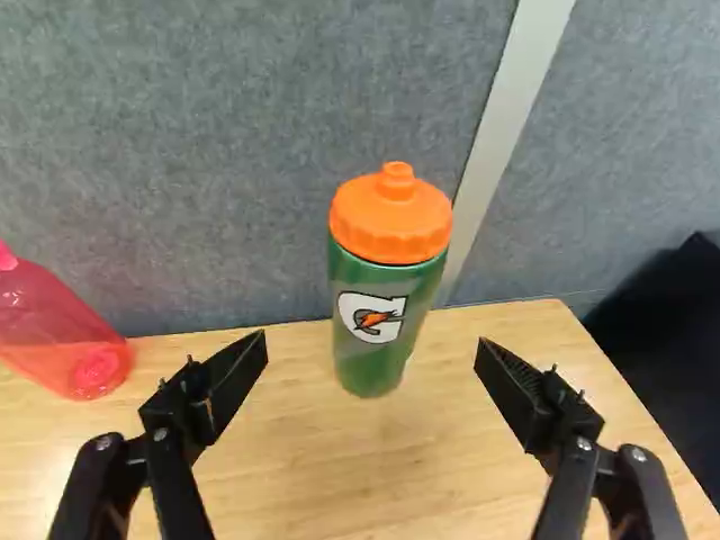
Input: I want to know how far the grey divider seen at x=181, y=137 is from the red bottle seen at x=71, y=340. Answer in inches.
Output: 7.2 inches.
Input: What's the minimum gripper opening that fits around the green bottle seen at x=390, y=219, in inches?
Output: 2.6 inches.
